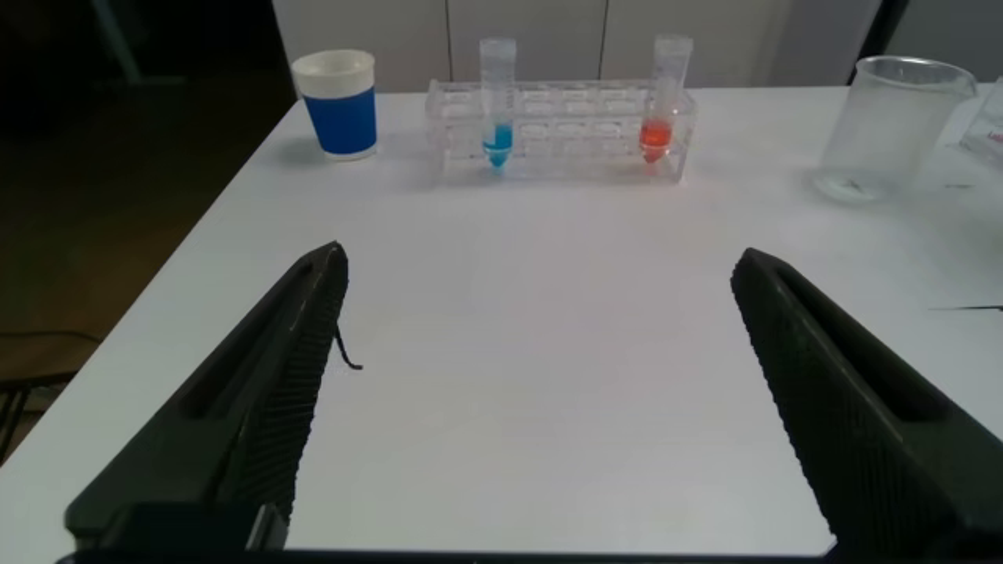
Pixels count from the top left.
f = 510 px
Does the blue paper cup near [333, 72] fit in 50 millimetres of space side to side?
No
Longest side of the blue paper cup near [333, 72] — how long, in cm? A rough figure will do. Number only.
11
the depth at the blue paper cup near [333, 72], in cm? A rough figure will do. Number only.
51
